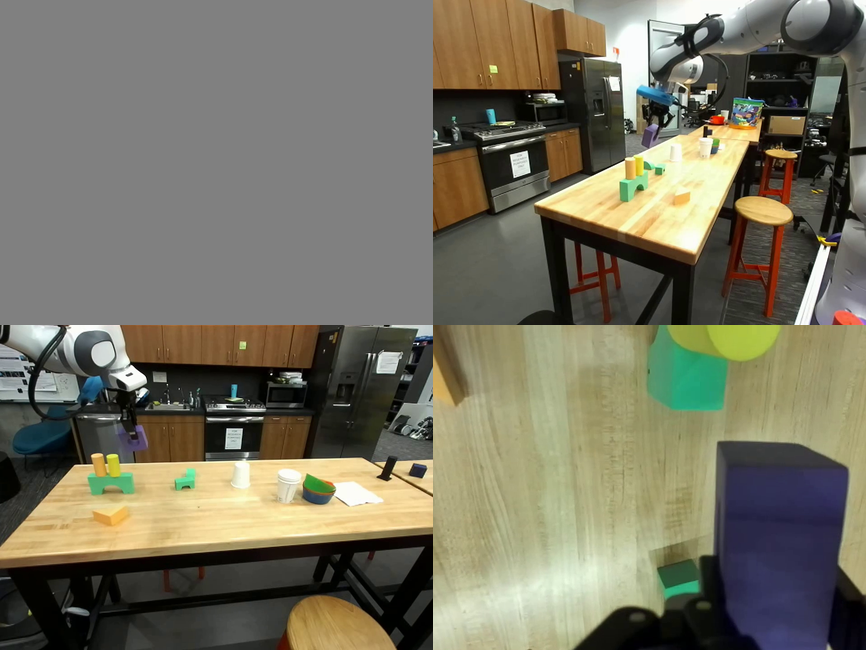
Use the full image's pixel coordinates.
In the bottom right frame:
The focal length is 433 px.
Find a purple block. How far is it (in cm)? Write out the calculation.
Location: (782, 519)
Endpoints: (719, 560), (837, 565)
Apparent span = √((837 − 719)² + (565 − 560)²) = 118 px
Actual span ≈ 3.9 cm
Distance = focal length × actual span ÷ apparent span = 433 × 3.9 ÷ 118 = 14.3 cm
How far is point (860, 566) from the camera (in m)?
0.510
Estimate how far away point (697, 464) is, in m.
0.394
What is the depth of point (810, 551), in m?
0.141
